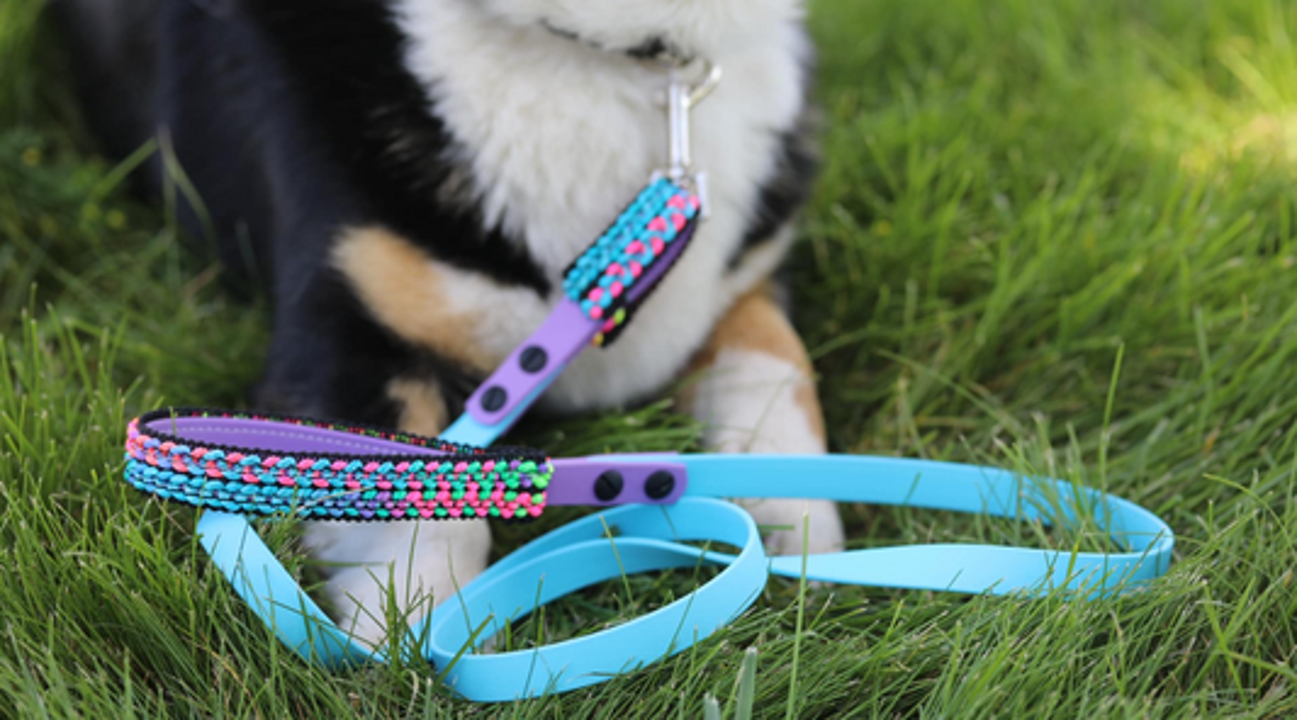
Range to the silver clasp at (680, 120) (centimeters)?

82

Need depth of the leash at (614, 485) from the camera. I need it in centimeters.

76

